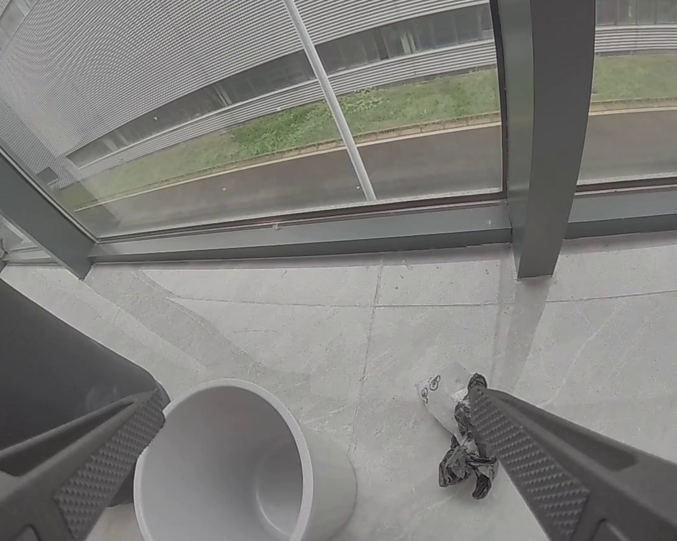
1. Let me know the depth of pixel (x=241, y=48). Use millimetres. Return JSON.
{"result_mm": 444}
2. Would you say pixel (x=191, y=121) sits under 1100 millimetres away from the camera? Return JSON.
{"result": true}
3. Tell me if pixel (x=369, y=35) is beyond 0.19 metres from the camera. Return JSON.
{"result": true}
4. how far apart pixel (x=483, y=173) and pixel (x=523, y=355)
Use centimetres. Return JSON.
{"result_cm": 33.1}
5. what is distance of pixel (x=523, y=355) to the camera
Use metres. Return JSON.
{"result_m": 0.493}
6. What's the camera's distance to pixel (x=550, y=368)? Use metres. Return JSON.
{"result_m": 0.465}
